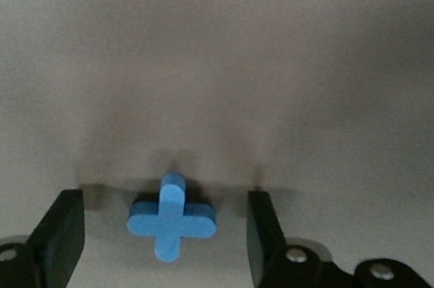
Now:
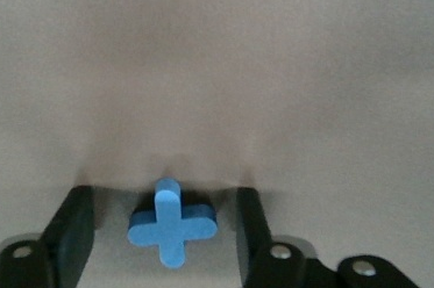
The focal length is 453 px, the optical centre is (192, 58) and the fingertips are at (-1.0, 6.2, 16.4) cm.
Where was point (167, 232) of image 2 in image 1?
[167, 226]
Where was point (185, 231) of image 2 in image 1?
[184, 228]
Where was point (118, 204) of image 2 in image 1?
[119, 195]
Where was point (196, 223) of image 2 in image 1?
[196, 221]
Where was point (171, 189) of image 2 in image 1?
[177, 184]
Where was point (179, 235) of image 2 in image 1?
[177, 230]
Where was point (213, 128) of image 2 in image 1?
[220, 124]
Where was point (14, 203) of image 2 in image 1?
[12, 197]
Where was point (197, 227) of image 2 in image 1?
[196, 225]
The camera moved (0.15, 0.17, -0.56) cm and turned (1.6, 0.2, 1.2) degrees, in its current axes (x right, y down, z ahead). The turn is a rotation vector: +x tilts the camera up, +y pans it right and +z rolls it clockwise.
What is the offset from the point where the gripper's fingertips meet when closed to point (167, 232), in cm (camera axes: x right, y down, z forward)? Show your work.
In image 1: (167, 226)
Lens distortion: small
Corrected for the turn = (167, 226) rotated by (-1.6, -0.2, -1.2) degrees = (169, 241)
Parallax in y = 241 - 232 = 9 px, too small to triangulate
Depth by eye: about 14.6 cm
Right of the camera = (x - centre x) * depth / focal length = (167 - 192) * 14.6 / 453 = -0.8 cm
Down from the camera = (y - centre y) * depth / focal length = (232 - 58) * 14.6 / 453 = 5.6 cm
From the fingertips = (right, down, depth) - fingertips = (-0.8, 5.6, 14.6) - (-1.0, 6.2, 16.4) = (0.2, -0.6, -1.8) cm
Between the fingers? yes
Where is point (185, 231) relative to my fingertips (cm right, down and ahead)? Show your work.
In image 1: (184, 228)
Lens distortion: small
Corrected for the turn = (184, 228) rotated by (-1.6, -0.2, -1.2) degrees = (186, 243)
Parallax in y = 243 - 231 = 12 px
Pixels from centre = 243 - 58 = 185 px
Depth = (focal length * move down - pixels from centre * move ahead) / parallax = (453 * 0.17 - 185 * (-0.56)) / 12 = (77.01 - (-103.6)) / 12 = 180.61 / 12 = 15.1 cm
Right of the camera = (x - centre x) * depth / focal length = (185 - 192) * 15.1 / 453 = -0.2 cm
Down from the camera = (y - centre y) * depth / focal length = (231 - 58) * 15.1 / 453 = 5.8 cm
From the fingertips = (right, down, depth) - fingertips = (-0.2, 5.8, 15.1) - (-1.0, 6.2, 16.4) = (0.8, -0.4, -1.3) cm
Between the fingers? yes
